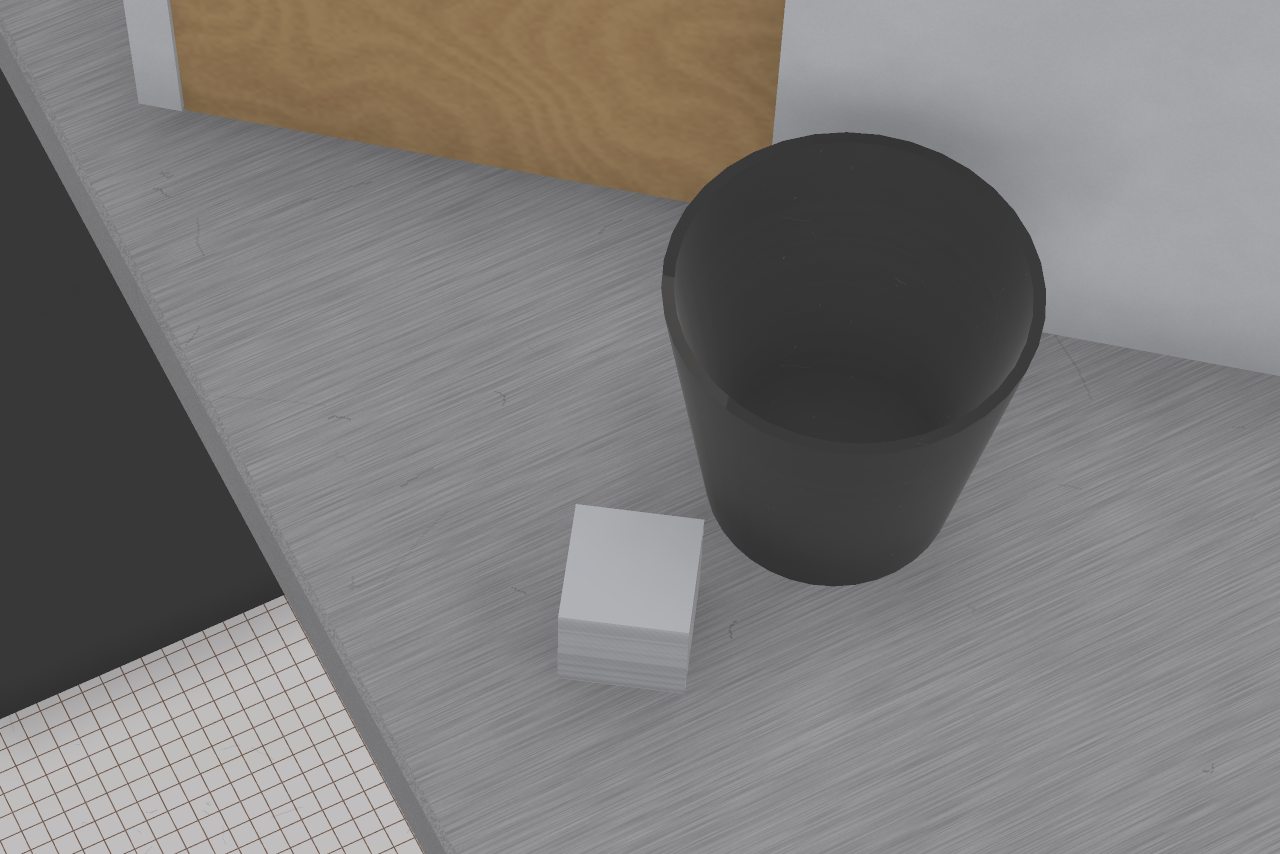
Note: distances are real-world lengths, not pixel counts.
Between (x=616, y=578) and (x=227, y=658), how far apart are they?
1105mm

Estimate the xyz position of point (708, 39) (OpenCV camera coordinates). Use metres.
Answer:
(0.017, -0.097, 0.943)

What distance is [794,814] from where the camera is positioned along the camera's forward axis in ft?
3.025

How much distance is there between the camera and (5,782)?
6.426ft

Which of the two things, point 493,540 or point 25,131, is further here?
point 25,131

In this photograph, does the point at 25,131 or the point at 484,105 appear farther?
the point at 25,131

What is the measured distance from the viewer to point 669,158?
3.248 feet

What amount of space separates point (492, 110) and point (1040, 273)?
167 mm

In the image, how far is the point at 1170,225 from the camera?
0.945 m

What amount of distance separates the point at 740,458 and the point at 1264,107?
150mm

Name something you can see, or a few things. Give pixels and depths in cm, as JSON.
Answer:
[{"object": "cup", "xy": [846, 346], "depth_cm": 97.5}]

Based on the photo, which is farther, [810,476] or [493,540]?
[493,540]

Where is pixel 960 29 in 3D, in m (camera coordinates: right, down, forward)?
(0.076, -0.094, 0.896)

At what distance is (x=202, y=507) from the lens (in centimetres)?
190.5

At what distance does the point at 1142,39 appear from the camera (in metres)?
0.885

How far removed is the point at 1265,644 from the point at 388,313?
0.798 feet

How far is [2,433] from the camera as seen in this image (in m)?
1.762

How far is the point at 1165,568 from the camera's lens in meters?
0.960
